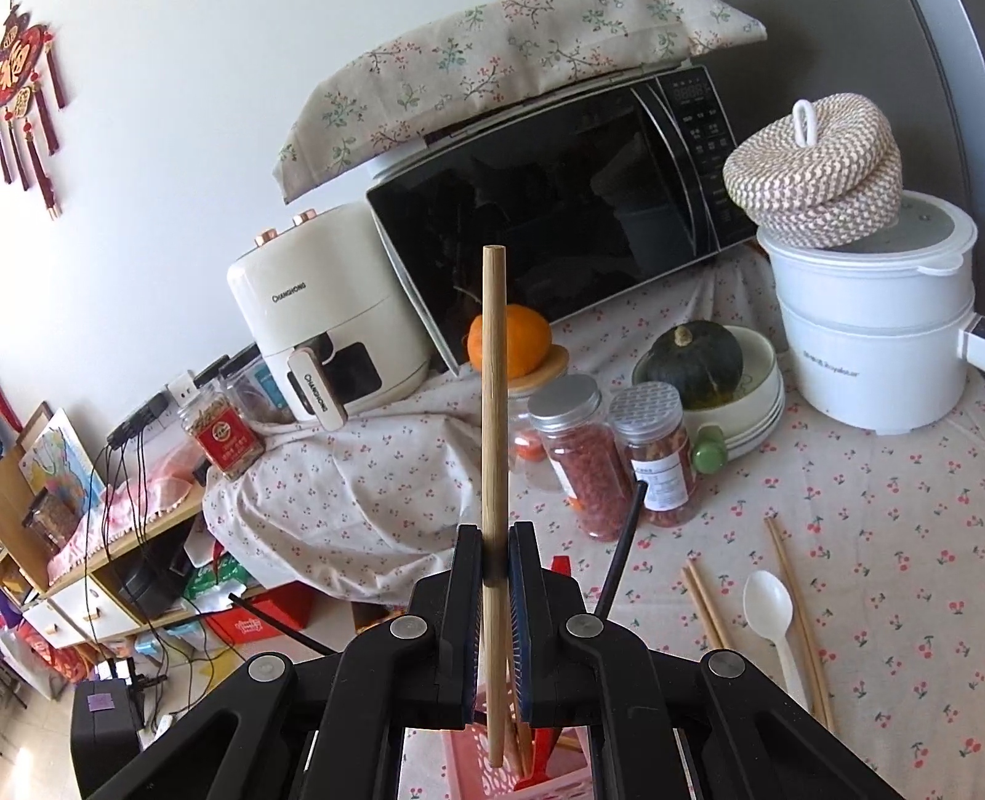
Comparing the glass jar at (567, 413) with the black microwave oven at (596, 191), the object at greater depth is the black microwave oven.
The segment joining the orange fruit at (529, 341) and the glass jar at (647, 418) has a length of 0.15 m.
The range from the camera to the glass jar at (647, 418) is 0.33 m.
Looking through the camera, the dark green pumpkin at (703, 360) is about 0.39 m away.
